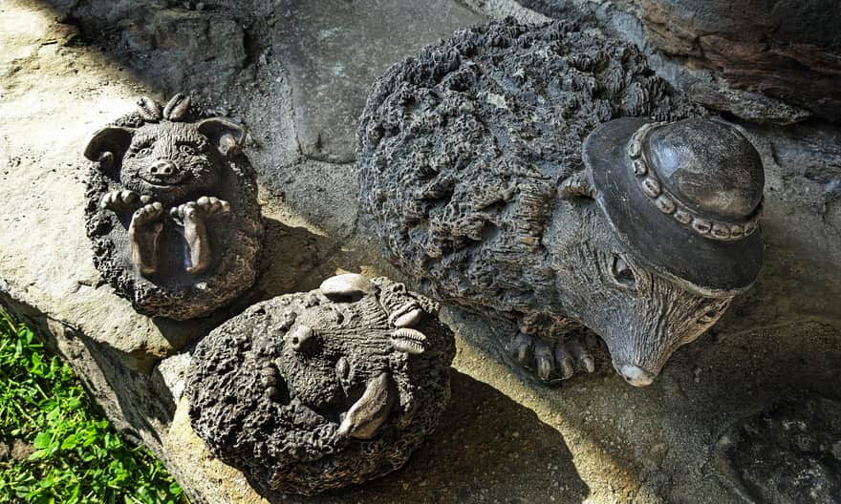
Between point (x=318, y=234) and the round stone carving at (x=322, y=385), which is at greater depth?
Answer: point (x=318, y=234)
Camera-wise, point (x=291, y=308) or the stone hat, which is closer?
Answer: the stone hat
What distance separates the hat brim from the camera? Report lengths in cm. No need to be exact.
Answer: about 51cm
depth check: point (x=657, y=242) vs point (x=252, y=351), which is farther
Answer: point (x=252, y=351)
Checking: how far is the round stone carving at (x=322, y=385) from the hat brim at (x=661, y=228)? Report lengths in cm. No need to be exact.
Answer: about 19cm
